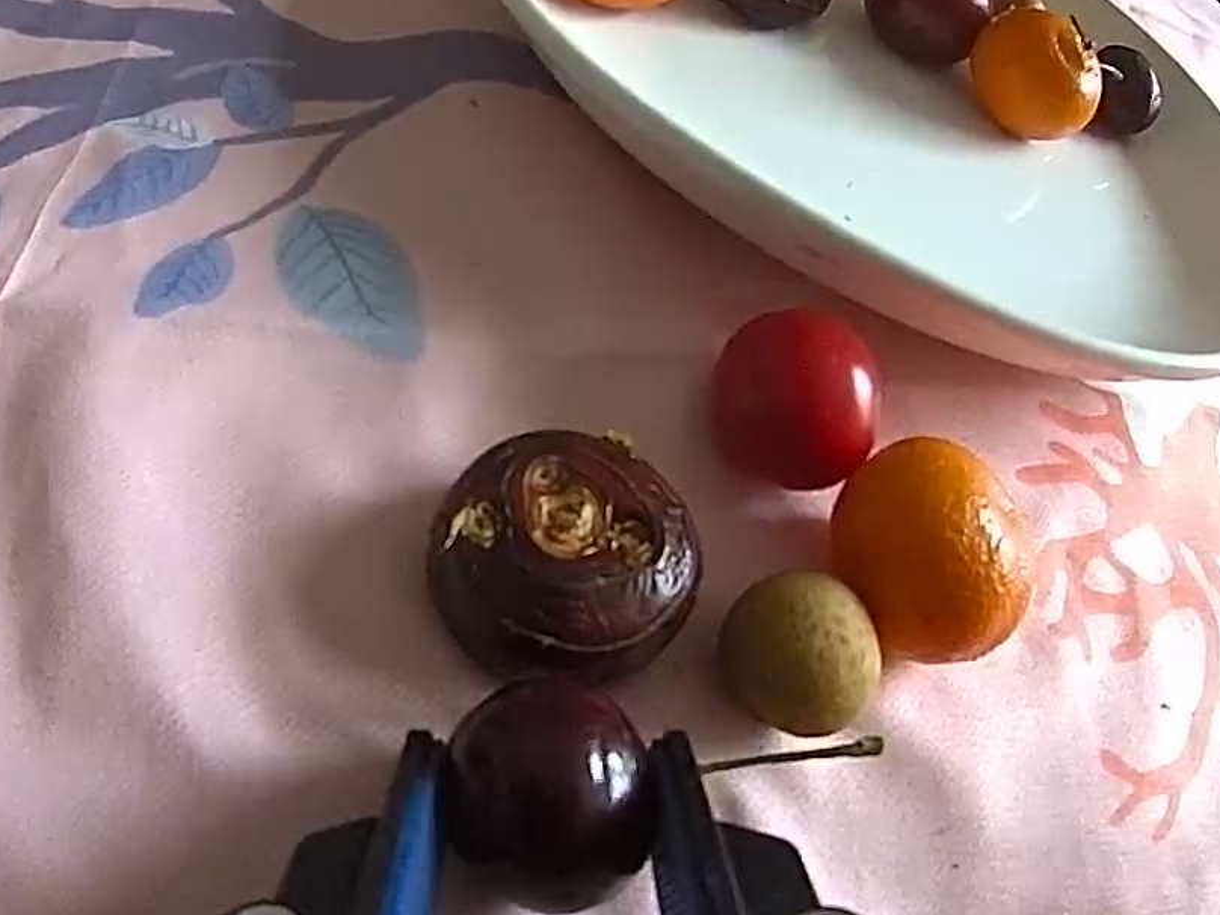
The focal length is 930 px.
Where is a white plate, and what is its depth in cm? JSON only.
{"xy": [1099, 260], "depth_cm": 21.5}
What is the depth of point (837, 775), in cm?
14.0
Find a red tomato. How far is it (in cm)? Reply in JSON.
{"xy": [797, 376], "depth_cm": 14.9}
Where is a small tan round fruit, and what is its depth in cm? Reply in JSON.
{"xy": [797, 642], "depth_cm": 12.9}
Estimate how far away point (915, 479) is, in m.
0.137
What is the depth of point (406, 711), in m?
0.133
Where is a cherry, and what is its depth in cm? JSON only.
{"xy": [545, 785], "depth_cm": 10.7}
